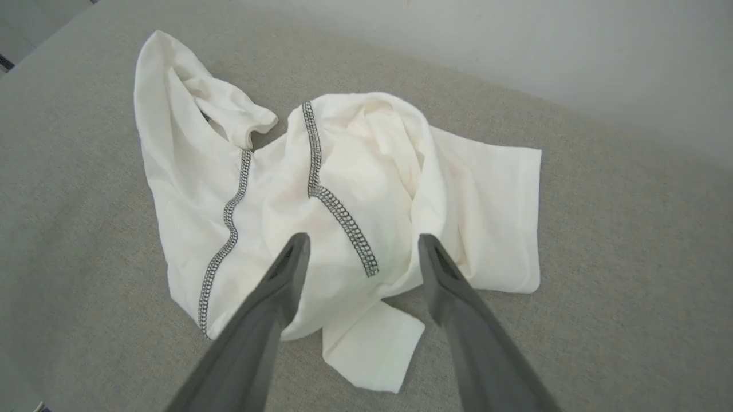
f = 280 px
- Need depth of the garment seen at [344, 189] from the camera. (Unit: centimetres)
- Maybe 17.9 cm.
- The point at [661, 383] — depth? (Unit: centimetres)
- 18.7 cm or so.
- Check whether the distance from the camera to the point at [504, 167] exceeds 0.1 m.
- Yes.
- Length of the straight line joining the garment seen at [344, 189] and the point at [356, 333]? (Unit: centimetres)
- Around 10.6 cm, point to point.
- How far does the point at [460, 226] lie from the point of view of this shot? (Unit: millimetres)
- Roughly 214 mm from the viewpoint.
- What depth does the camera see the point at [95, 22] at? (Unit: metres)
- Somewhere near 0.420 m.
